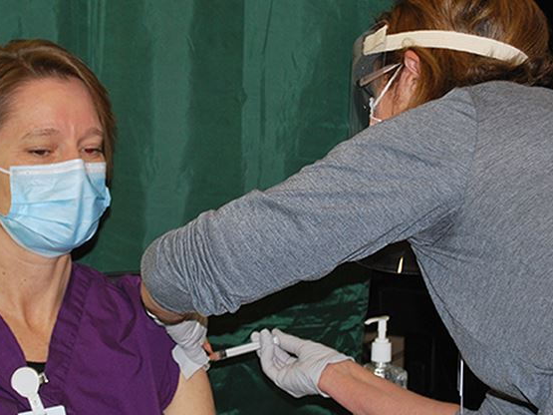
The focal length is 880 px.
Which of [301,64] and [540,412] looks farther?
[301,64]

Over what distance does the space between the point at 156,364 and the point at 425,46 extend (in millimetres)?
737

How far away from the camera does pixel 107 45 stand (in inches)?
66.5

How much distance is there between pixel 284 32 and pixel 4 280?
80cm

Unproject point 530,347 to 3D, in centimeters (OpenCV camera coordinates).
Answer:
(31, 17, 108)

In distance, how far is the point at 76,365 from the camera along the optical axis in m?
1.46

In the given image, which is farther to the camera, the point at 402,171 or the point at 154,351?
the point at 154,351

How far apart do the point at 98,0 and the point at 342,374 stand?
0.84 m

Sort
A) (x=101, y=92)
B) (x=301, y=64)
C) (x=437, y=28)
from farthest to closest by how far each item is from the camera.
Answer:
(x=301, y=64), (x=101, y=92), (x=437, y=28)

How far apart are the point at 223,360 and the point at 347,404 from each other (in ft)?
1.22

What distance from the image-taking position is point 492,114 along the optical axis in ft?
3.66

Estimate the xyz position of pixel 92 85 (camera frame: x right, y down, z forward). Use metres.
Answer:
(-0.33, -0.22, 1.55)

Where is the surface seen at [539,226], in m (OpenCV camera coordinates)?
(0.31, 0.02, 1.06)

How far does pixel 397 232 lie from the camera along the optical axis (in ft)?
3.62

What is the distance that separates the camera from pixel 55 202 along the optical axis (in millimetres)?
1433

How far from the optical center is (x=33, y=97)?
1.47 metres

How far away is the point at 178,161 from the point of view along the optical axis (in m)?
1.78

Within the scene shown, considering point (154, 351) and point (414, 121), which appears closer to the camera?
point (414, 121)

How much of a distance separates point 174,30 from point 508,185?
0.88 metres

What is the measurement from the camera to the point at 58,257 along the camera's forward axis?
1532mm

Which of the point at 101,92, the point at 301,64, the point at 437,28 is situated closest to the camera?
the point at 437,28

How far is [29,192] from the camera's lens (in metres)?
1.43

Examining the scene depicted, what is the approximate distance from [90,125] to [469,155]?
0.71 m
